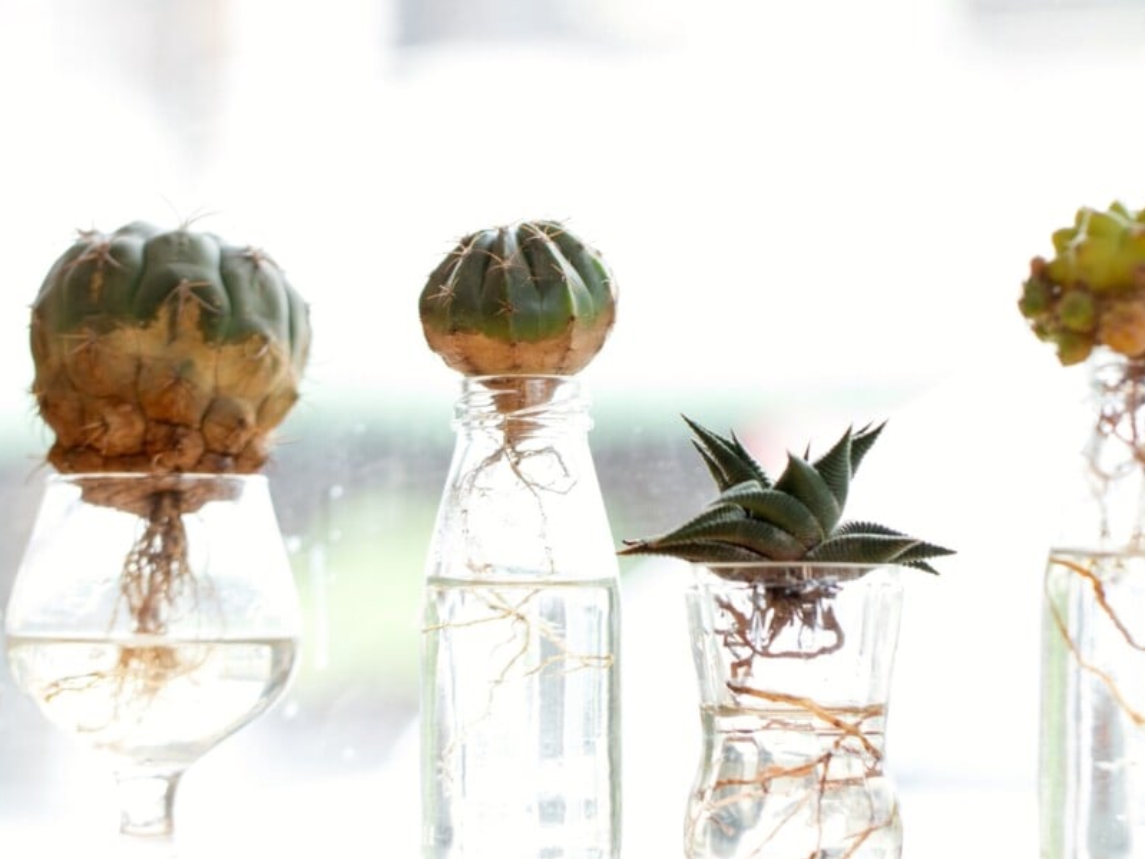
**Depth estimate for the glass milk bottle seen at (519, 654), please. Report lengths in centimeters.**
Around 85.5 centimeters.

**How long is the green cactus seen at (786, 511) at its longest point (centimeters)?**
That's around 8.7 centimeters.

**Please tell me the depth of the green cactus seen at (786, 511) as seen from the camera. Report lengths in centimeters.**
That's 82.6 centimeters.

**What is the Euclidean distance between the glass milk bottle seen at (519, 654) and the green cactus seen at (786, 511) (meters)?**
0.088 meters

